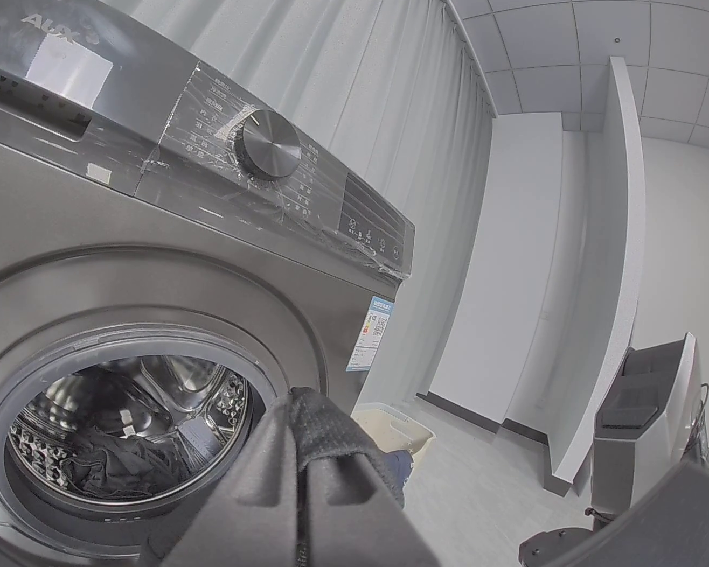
So is the surface at (238, 331) further from the camera than 520mm, would you say? Yes or no?
=> no
Is the camera closer to the surface at (484, 126) than to the surface at (382, 184)? Yes or no?
=> no
Could you estimate how far the surface at (99, 172) is from the camera? Roughly is fine.
=> 119mm
